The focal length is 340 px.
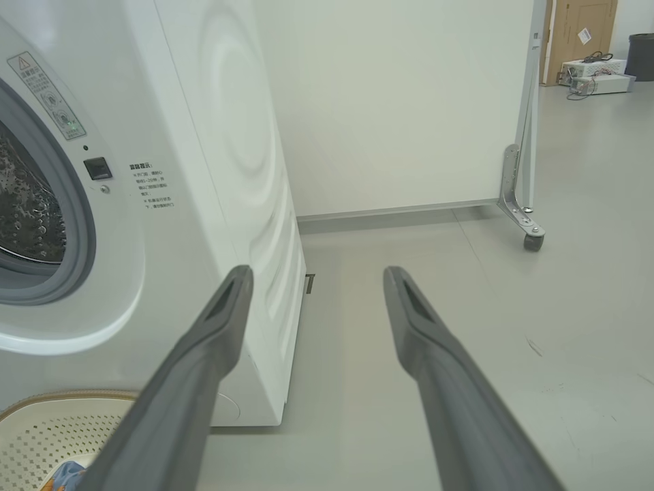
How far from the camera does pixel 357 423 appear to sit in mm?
547

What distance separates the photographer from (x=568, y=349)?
0.618 meters

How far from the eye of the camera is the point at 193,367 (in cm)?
7.1

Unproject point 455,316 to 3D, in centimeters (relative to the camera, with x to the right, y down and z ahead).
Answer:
(27.6, 15.5, 74.2)

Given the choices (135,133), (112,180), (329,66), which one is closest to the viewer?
(135,133)

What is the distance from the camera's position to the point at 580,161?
55.28 inches

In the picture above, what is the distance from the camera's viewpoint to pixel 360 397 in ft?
1.948

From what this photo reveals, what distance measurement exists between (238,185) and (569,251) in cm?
85.8

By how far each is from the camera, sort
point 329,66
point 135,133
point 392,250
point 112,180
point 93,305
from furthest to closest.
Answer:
point 392,250 > point 329,66 > point 93,305 > point 112,180 > point 135,133

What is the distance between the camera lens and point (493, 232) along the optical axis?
1.033 metres

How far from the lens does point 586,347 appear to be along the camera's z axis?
2.019ft

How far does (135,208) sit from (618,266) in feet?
3.226

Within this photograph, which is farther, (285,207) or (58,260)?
(285,207)

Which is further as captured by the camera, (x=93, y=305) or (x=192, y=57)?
(x=93, y=305)

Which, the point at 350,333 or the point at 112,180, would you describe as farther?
the point at 350,333

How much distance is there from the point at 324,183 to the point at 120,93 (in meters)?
0.774

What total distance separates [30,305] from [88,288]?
0.359 ft

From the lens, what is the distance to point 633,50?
2.746 metres

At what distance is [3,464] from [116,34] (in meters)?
0.642

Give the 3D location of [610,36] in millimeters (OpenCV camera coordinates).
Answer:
(2357, -1743, 2989)

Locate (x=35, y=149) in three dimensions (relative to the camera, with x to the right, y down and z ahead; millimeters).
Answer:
(-288, -96, 316)

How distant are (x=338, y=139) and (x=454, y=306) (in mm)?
538

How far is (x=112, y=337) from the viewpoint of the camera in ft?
1.367
